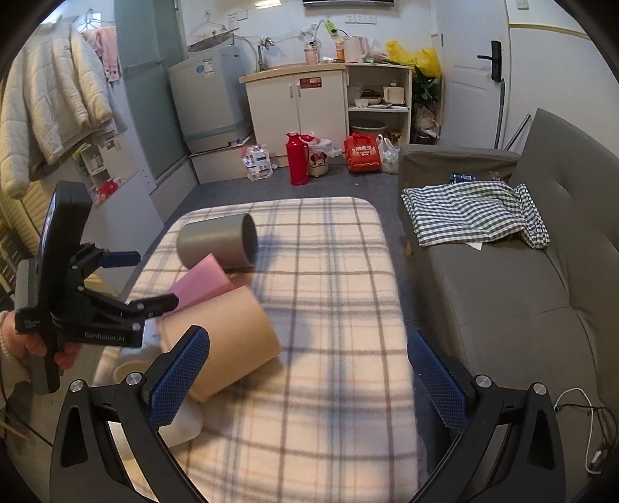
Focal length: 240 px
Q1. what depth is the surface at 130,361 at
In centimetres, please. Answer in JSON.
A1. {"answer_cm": 15.5}

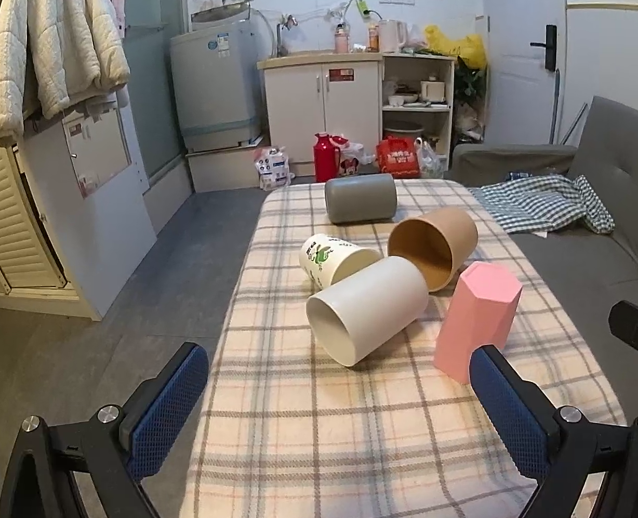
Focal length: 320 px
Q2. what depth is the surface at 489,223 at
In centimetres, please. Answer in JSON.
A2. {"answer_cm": 47.0}

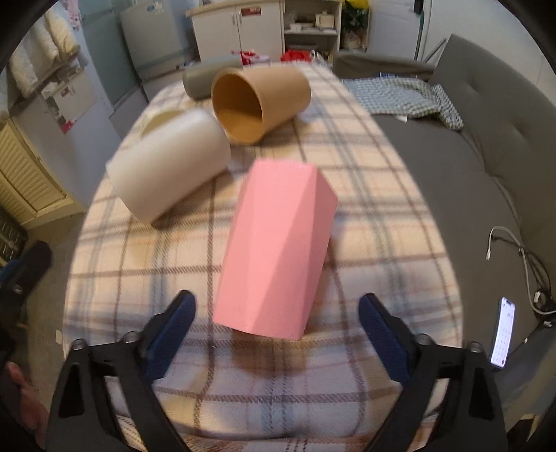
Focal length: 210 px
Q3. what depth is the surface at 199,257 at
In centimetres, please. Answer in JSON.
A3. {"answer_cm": 16.3}

